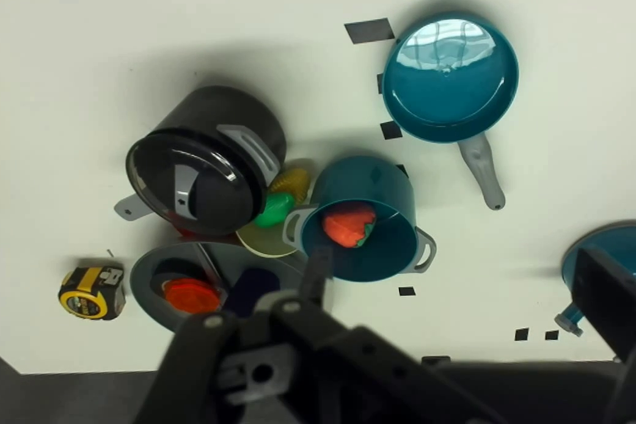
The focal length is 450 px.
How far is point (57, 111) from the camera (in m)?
0.45
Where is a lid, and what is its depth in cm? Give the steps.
Pixel: (192, 178)
Opposite edges: (149, 135), (240, 226)
Apparent span = √((240 - 149)² + (226 - 135)²) = 129 px
True span ≈ 10.8 cm
Depth = focal length · true span / apparent span = 450 · 10.8 / 129 = 37.7 cm
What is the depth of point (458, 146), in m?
0.45
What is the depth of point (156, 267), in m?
0.55
